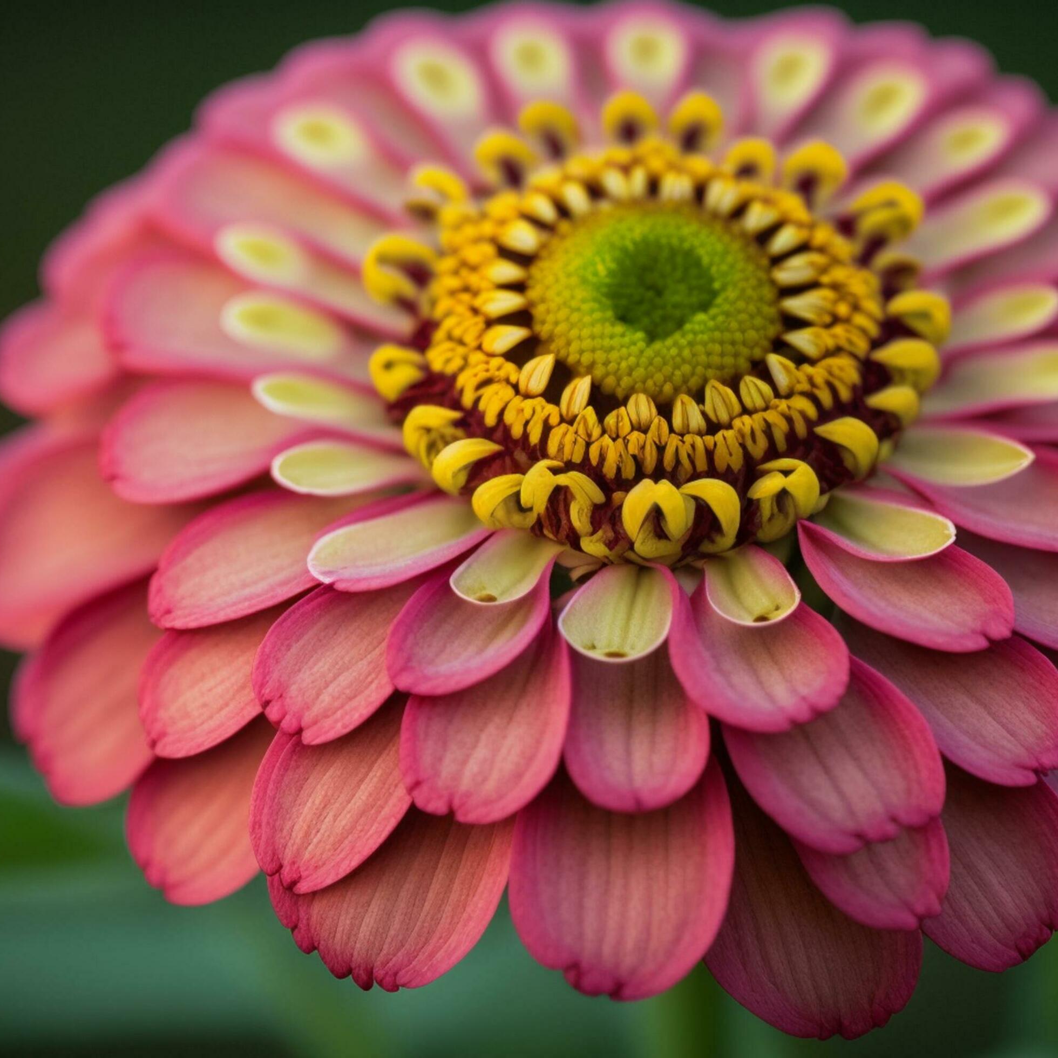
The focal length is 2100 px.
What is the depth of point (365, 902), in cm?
9.1
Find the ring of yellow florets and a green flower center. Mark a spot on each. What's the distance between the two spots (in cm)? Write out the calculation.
Ring of yellow florets: pixel (650, 336), depth ≈ 10.2 cm
Green flower center: pixel (654, 299), depth ≈ 10.3 cm
Gap across the image ≈ 0.2 cm
Depth gap = 10.3 - 10.2 = 0.1 cm
Distance = √(gap across the image² + depth gap²) = √(0.2² + 0.1²) = 0.2 cm
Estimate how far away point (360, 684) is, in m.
0.09
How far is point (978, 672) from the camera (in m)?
0.09
